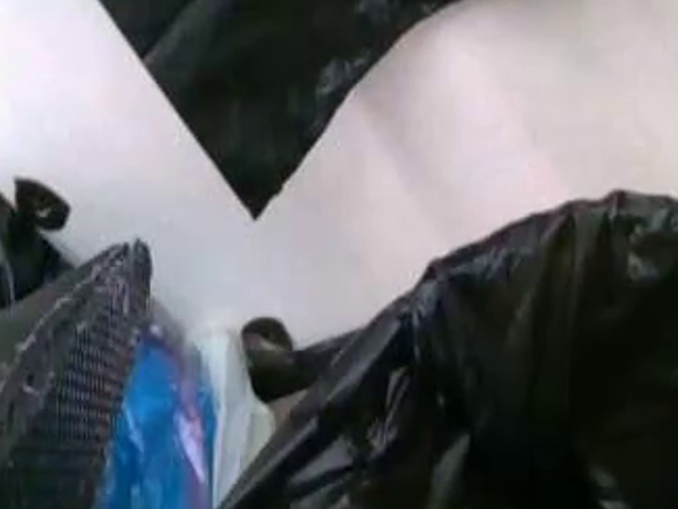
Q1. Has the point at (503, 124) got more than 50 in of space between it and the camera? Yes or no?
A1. no

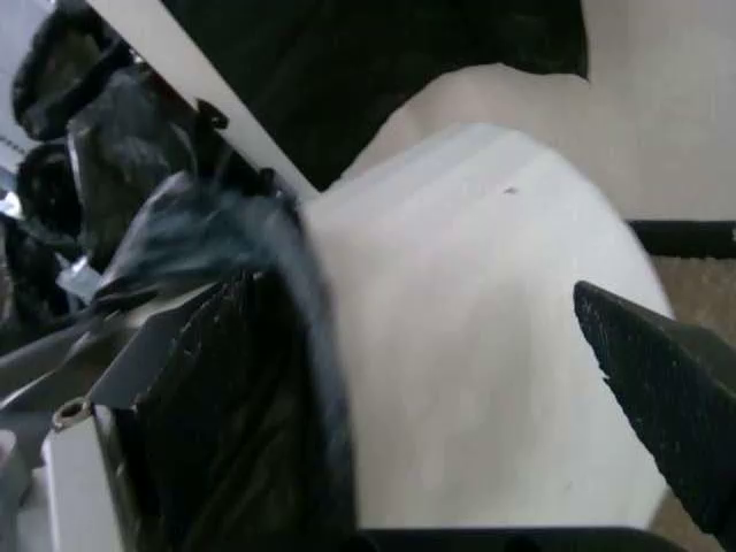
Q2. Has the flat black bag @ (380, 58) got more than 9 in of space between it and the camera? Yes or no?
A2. yes

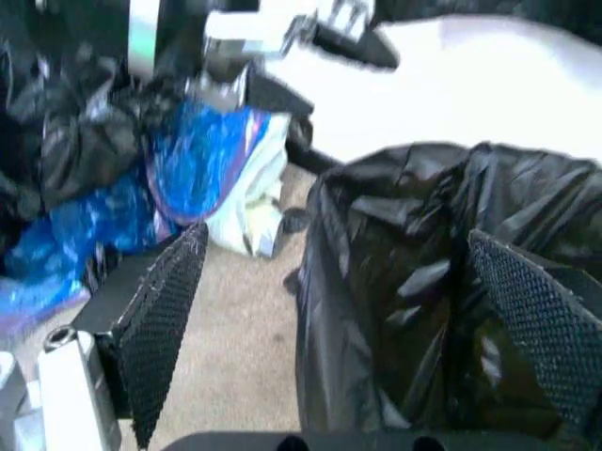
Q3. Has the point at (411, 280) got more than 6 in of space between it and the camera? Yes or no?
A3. yes

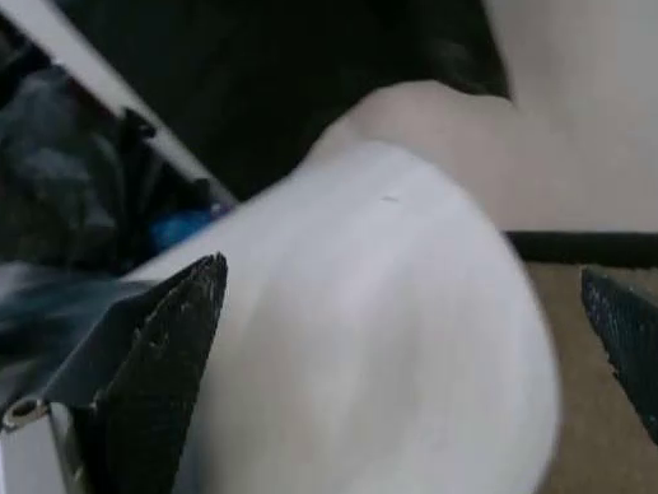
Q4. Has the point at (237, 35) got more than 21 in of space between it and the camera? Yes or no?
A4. no

